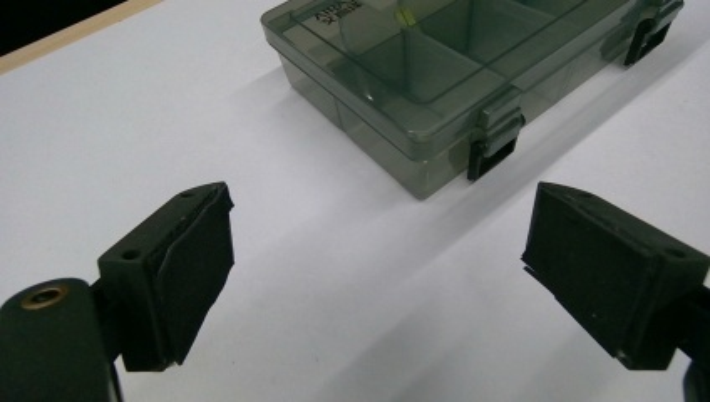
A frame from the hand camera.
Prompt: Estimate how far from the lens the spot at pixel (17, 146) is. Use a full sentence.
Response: The estimated depth of the spot at pixel (17, 146) from the camera is 24.5 centimeters.

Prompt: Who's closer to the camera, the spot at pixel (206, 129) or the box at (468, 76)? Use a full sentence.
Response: The nearer to the camera, of the spot at pixel (206, 129) and the box at (468, 76), is the box at (468, 76).

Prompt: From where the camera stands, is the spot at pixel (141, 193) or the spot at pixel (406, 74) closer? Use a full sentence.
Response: Comparing the spot at pixel (141, 193) and the spot at pixel (406, 74), the smaller distance from the camera belongs to the spot at pixel (406, 74).

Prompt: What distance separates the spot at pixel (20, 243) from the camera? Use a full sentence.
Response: The estimated depth of the spot at pixel (20, 243) from the camera is 19.5 centimeters.

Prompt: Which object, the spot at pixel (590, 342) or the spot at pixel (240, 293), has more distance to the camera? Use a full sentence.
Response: Between the spot at pixel (590, 342) and the spot at pixel (240, 293), the more distant from the lens is the spot at pixel (240, 293).

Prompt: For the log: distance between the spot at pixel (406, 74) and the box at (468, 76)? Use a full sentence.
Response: The distance of the spot at pixel (406, 74) from the box at (468, 76) is about 2.6 centimeters.

